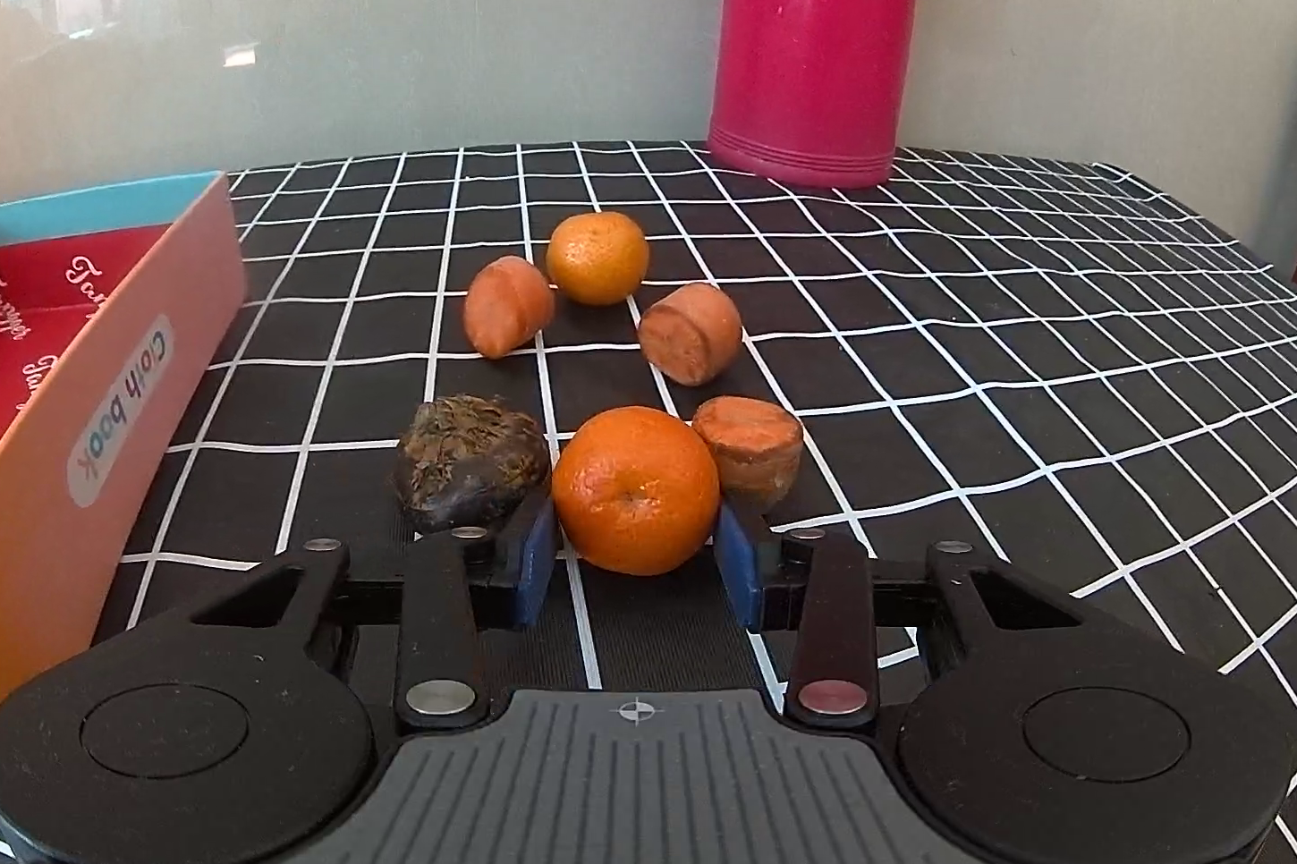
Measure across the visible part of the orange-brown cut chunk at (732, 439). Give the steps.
Actual size ≈ 3.1 cm
Edges: (692, 419), (798, 472)
Size in the image = sqrt((798 - 692)^2 + (472 - 419)^2) = 119 px
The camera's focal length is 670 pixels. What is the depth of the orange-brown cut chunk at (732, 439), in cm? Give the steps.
Distance = focal length * actual size / size in the image = 670 * 3.1 / 119 = 17.5 cm
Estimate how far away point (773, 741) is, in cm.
5.4
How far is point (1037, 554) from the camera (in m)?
0.162
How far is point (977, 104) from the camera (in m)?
0.532
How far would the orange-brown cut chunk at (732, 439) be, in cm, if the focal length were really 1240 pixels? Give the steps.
Distance = focal length * actual size / size in the image = 1240 * 3.1 / 119 = 32.3 cm
